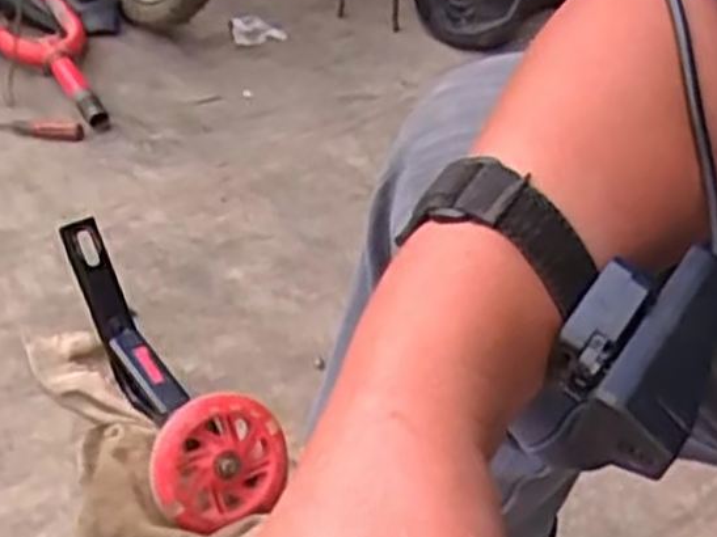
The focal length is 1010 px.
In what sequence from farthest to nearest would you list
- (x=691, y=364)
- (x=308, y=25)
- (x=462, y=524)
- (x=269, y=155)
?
(x=308, y=25)
(x=269, y=155)
(x=691, y=364)
(x=462, y=524)

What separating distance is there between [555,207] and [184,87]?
1012mm

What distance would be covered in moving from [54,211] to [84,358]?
9.33 inches

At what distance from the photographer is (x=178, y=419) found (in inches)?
31.44

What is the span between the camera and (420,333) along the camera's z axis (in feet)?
0.923

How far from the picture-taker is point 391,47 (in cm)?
127.4

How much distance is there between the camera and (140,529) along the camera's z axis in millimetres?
794

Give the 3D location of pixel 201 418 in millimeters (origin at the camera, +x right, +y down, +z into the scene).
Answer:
(-119, 115, 803)

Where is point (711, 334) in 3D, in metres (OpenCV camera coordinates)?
(0.107, 0.020, 0.299)

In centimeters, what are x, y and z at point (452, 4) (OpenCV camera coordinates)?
(11.6, -32.7, 123.6)

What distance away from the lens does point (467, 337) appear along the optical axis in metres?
0.278

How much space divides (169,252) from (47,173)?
0.600ft

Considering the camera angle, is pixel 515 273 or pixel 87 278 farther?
pixel 87 278

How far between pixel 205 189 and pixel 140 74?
21.9 cm

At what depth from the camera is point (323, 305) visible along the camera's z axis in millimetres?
982

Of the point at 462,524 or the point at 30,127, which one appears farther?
the point at 30,127

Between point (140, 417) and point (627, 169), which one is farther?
point (140, 417)

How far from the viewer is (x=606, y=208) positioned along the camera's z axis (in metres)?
0.310

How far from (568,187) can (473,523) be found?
0.110 m

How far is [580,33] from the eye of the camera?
335 millimetres

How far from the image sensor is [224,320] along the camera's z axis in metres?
0.989

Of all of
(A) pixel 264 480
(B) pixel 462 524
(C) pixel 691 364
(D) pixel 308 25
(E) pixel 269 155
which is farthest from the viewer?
(D) pixel 308 25

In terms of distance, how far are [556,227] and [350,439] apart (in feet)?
0.299
